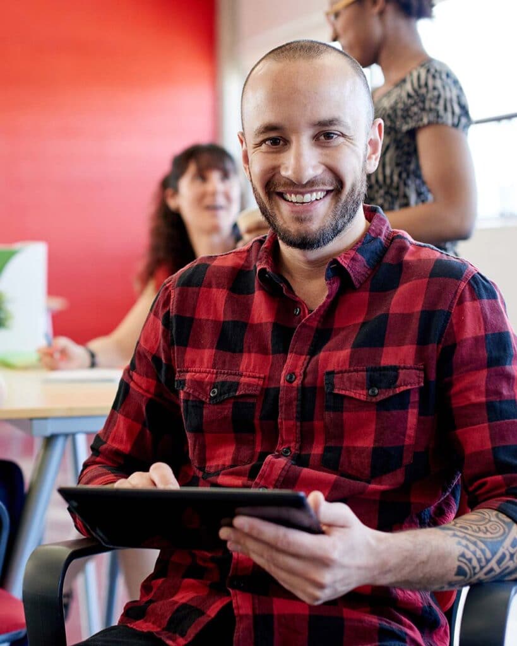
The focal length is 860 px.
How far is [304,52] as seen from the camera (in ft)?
4.23

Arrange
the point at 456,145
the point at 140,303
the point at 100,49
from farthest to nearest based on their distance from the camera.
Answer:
the point at 100,49, the point at 140,303, the point at 456,145

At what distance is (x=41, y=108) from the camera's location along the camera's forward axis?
6527mm

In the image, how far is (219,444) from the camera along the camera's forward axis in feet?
4.24

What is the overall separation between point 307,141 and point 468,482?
54 cm

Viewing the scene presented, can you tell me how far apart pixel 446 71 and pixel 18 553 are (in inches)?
56.4

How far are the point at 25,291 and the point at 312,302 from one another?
1.96 metres

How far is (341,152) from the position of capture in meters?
1.29

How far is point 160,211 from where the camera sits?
3242 mm

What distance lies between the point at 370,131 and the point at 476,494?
1.93 feet

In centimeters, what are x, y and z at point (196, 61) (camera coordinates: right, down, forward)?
(-50, -213, 702)

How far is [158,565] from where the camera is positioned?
1.30m

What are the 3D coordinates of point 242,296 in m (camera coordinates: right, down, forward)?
(-0.03, -0.04, 1.37)

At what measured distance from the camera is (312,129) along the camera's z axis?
4.19ft

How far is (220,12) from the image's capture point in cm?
695

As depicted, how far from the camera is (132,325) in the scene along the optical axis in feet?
10.5

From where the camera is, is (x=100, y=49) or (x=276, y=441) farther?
(x=100, y=49)

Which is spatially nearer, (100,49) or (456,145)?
(456,145)

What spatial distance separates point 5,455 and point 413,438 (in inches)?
159

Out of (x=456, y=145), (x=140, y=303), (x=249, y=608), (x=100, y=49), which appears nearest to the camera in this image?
(x=249, y=608)

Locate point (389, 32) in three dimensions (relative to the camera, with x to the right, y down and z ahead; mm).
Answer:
(317, -703, 2090)

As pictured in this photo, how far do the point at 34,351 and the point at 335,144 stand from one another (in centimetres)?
204

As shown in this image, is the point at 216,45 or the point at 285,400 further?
the point at 216,45
